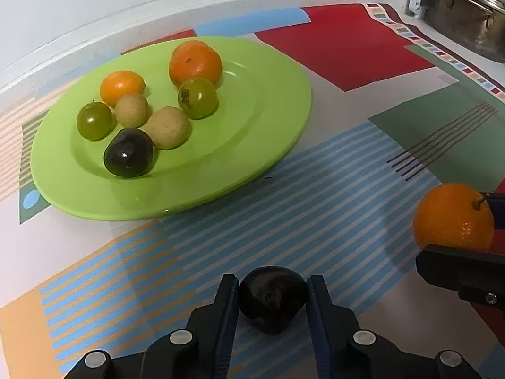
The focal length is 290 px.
Prompt: If a cloth were dragged sideways across the view toward the left, which would be the final one it met, the dark fruit near (x=272, y=299) or the dark plum near (x=129, y=152)?
Response: The dark plum

Prompt: If the dark plum near (x=129, y=152) were pushed directly toward the centre of the photo, which way would it move in the image, right or left?
Response: Right

